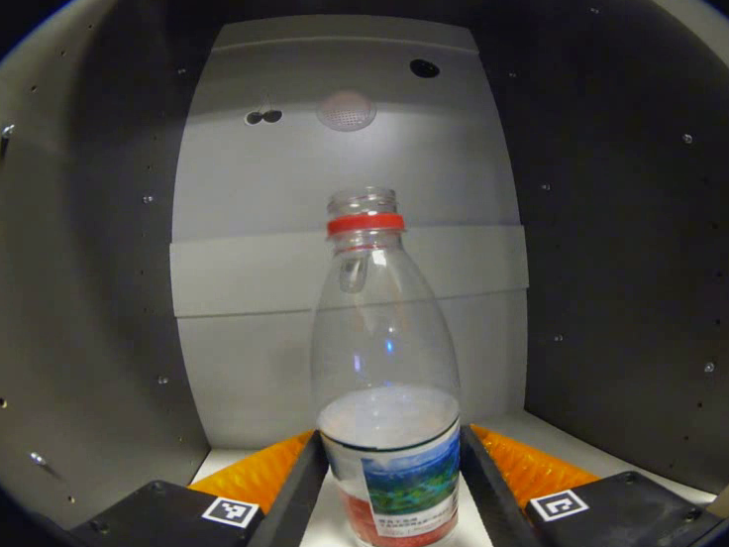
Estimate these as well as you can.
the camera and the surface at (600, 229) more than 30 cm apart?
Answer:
No.
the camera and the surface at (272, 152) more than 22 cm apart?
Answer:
Yes.
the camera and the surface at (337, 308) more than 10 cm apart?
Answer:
Yes.
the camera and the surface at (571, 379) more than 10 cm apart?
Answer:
Yes.
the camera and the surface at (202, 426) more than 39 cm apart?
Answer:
No.
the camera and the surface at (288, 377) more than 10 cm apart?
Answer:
Yes.
